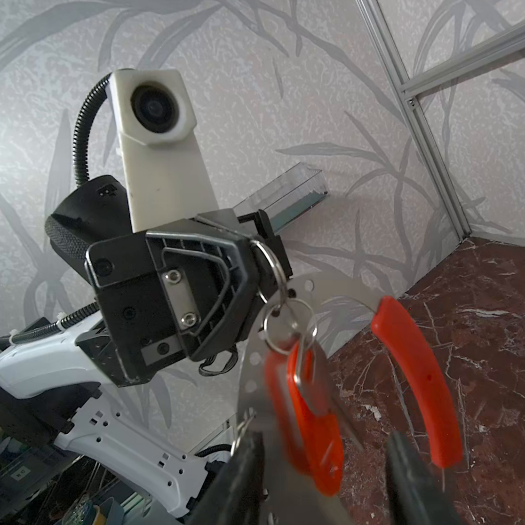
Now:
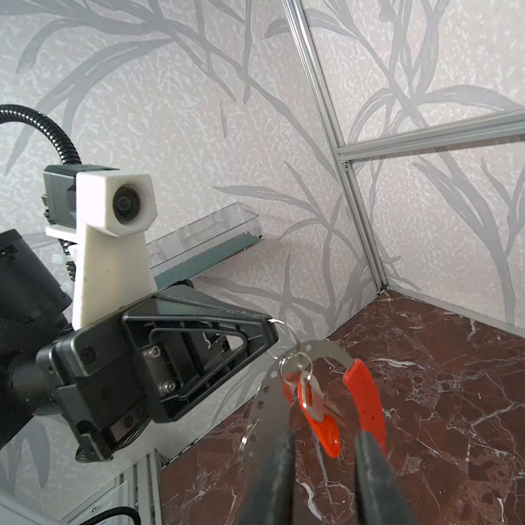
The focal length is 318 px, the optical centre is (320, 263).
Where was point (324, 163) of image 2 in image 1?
[388, 106]
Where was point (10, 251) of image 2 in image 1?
moved
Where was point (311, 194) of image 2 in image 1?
[376, 142]
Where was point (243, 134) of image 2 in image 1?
[299, 90]
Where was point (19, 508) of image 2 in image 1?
[146, 438]
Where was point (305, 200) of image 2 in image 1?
[370, 150]
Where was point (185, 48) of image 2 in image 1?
[233, 10]
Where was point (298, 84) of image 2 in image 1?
[351, 22]
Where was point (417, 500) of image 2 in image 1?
[517, 453]
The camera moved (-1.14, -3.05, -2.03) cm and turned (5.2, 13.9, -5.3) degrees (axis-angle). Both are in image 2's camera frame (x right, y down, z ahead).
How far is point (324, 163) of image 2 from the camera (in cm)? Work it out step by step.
In image 1: (388, 106)
Lens distortion: small, but non-square pixels can throw off triangulation
Depth by eye ≈ 85.6 cm
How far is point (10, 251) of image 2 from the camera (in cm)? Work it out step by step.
In image 1: it moved, so can't triangulate
Depth by eye ≈ 20.2 cm
